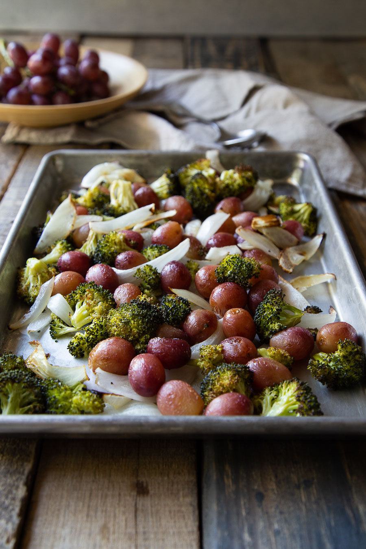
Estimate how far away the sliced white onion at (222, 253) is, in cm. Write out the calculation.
Opposite edges: (205, 259), (238, 247)
Actual span ≈ 2.2 cm
Span in pixels = sqrt((238 - 205)^2 + (259 - 247)^2) = 35 px
Focal length ≈ 780 px
Distance = focal length * actual span / span in pixels = 780 * 2.2 / 35 = 49.0 cm
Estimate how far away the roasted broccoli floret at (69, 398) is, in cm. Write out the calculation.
Opposite edges: (45, 399), (102, 399)
Actual span ≈ 3.0 cm
Span in pixels = 102 - 45 = 57 px
Distance = focal length * actual span / span in pixels = 780 * 3.0 / 57 = 41.1 cm
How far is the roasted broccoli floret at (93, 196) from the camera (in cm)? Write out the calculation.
Opposite edges: (76, 200), (110, 200)
Actual span ≈ 2.4 cm
Span in pixels = 110 - 76 = 34 px
Distance = focal length * actual span / span in pixels = 780 * 2.4 / 34 = 55.1 cm
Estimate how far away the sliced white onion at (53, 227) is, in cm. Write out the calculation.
Opposite edges: (71, 196), (34, 252)
Actual span ≈ 4.5 cm
Span in pixels = sqrt((71 - 34)^2 + (252 - 196)^2) = 67 px
Distance = focal length * actual span / span in pixels = 780 * 4.5 / 67 = 52.4 cm
